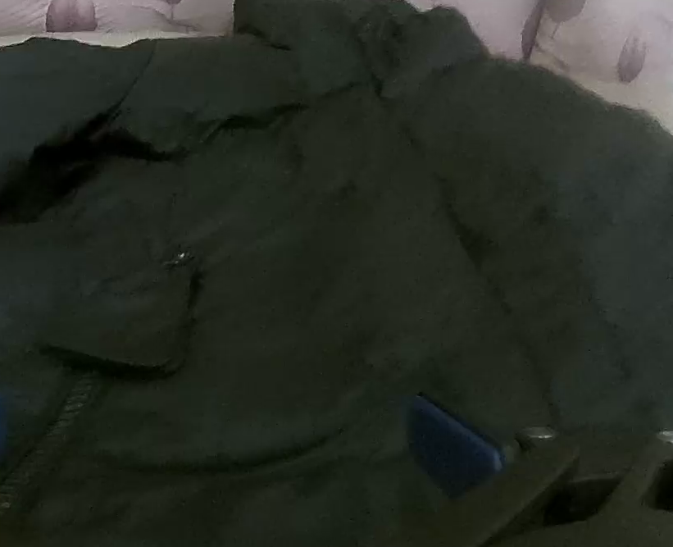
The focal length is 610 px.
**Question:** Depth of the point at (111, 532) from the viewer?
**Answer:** 5.5in

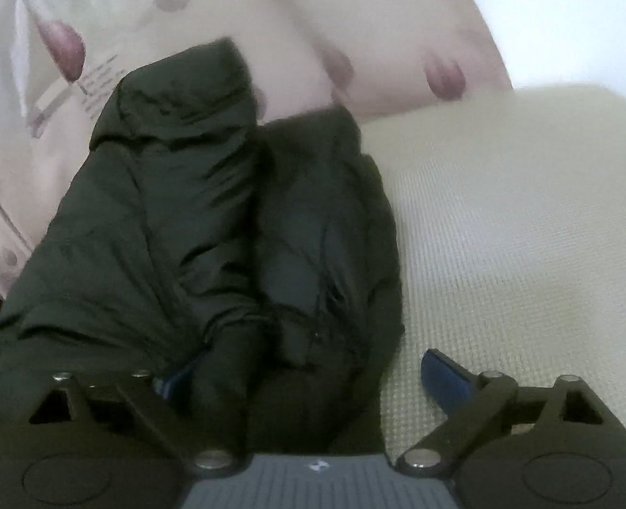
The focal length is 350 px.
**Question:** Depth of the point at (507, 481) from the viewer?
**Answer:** 1.8in

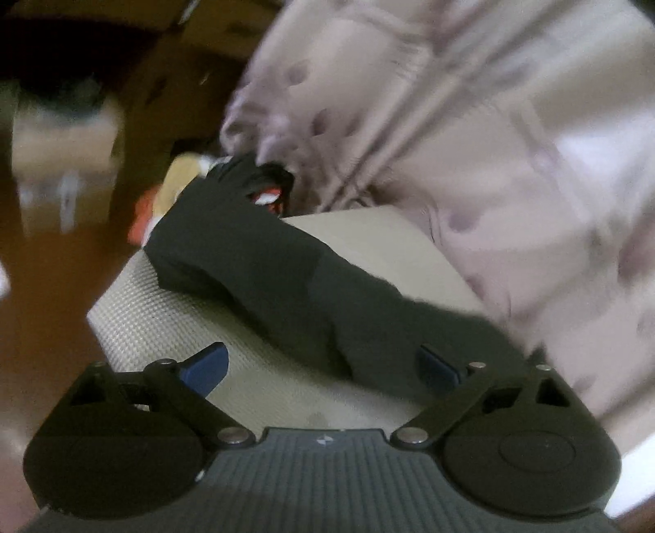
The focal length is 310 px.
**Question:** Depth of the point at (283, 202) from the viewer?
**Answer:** 30.3in

